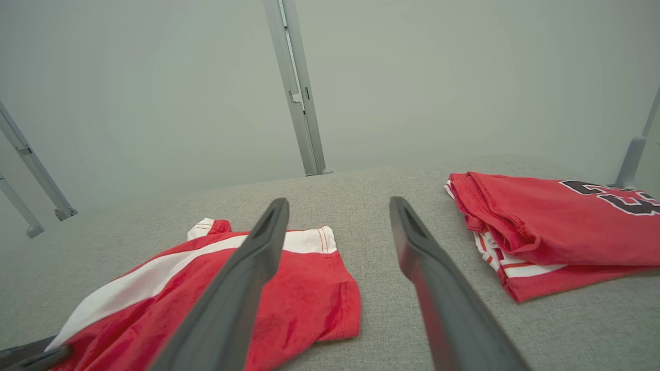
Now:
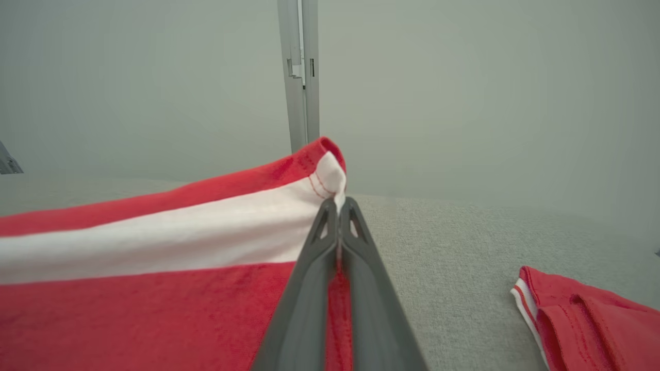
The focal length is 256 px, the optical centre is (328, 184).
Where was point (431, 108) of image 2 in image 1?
[399, 106]
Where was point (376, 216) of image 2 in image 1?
[367, 174]
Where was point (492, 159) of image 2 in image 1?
[455, 134]
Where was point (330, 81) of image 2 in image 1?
[322, 101]
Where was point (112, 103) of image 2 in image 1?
[158, 148]
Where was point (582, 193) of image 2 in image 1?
[533, 146]
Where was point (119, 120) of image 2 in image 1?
[165, 160]
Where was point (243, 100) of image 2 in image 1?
[260, 127]
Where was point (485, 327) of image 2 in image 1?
[430, 204]
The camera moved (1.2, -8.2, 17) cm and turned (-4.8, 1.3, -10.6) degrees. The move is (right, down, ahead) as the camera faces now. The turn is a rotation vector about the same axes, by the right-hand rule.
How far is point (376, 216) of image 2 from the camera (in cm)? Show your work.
Match in image 1: (367, 174)
Lens distortion: small
With the camera's turn undone = (367, 174) rotated by (4.8, -1.3, 10.6) degrees = (364, 159)
Disparity in y = 159 - 216 = -57 px
Pixels from centre = 159 - 184 = -25 px
Depth = (focal length · move down - pixels from centre · move ahead) / disparity = (256 · (-8.2) - (-25) · 17) / (-57) = (-2099.2 - (-425)) / (-57) = -1674.2 / (-57) = 29.4 cm
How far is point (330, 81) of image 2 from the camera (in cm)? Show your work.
Match in image 1: (322, 101)
Lens distortion: small
With the camera's turn undone = (322, 101) rotated by (4.8, -1.3, 10.6) degrees = (334, 76)
Disparity in y = 76 - 81 = -5 px, too small to triangulate
Estimated depth ≈ 54.3 cm
